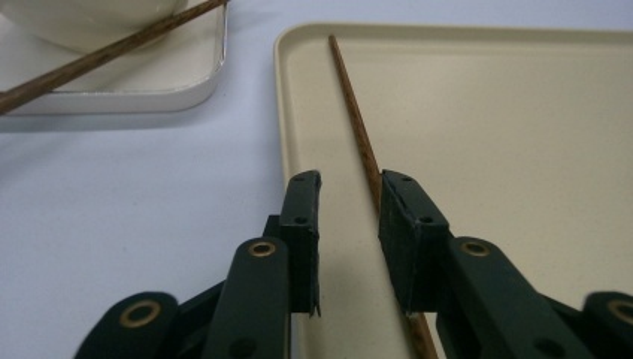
Say how much deeper the spot at x=409, y=51 sits than the tray at x=332, y=139. -> 56mm
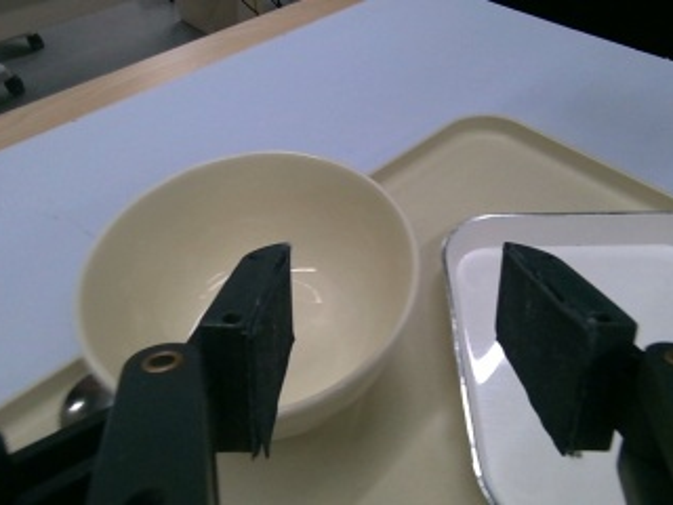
Say how much deeper the spot at x=480, y=30 sits than the metal spoon at x=83, y=398. -> 242mm
